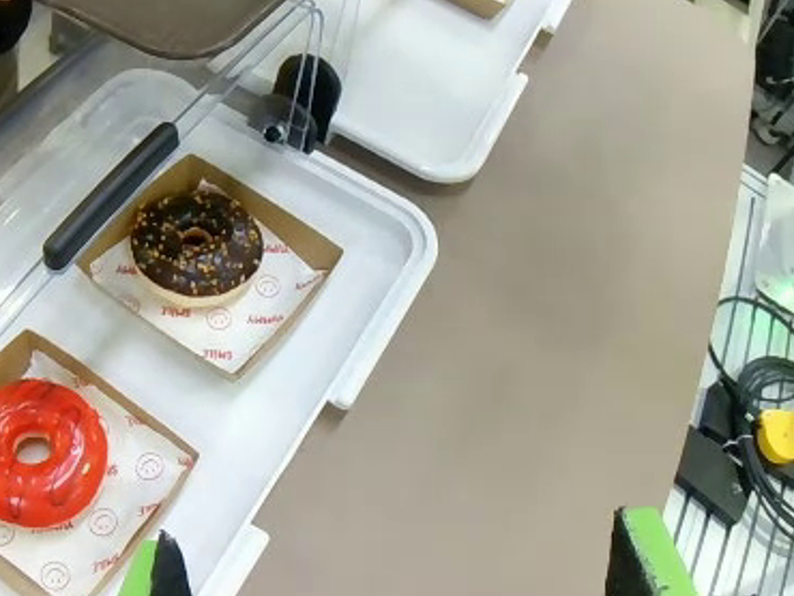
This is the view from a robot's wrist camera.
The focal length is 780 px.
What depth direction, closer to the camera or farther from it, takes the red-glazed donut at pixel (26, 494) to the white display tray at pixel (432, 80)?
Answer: Farther.
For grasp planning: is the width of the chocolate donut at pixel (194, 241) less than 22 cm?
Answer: Yes.
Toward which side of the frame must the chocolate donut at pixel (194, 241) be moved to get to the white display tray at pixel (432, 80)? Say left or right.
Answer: Right.
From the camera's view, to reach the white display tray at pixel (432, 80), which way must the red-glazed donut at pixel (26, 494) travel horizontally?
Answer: Right.
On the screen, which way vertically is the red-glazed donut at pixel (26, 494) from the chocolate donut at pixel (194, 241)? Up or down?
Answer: Down.
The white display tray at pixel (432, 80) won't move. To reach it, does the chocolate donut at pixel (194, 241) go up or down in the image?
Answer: Up.
